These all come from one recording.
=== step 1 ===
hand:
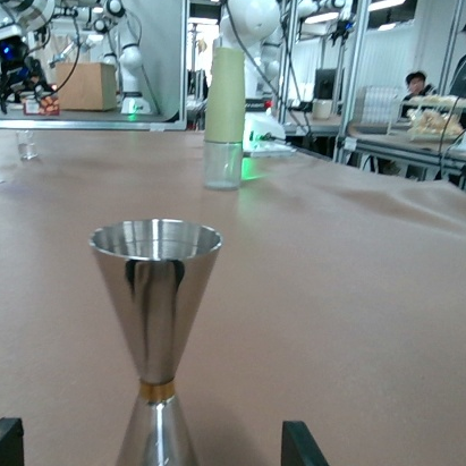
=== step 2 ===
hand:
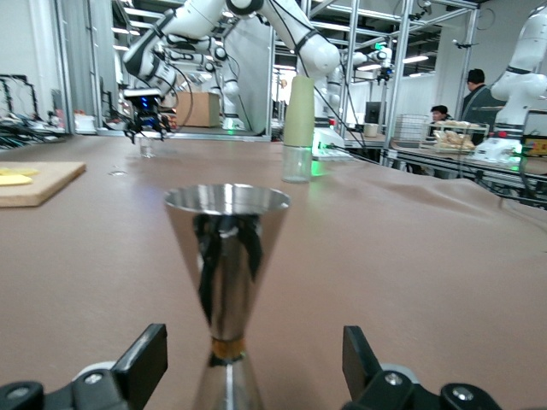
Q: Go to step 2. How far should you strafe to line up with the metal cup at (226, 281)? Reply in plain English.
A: Estimate: 0.7cm left.
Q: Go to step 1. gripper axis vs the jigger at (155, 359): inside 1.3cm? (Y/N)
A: N
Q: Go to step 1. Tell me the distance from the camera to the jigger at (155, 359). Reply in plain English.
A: It's 17.0cm away.
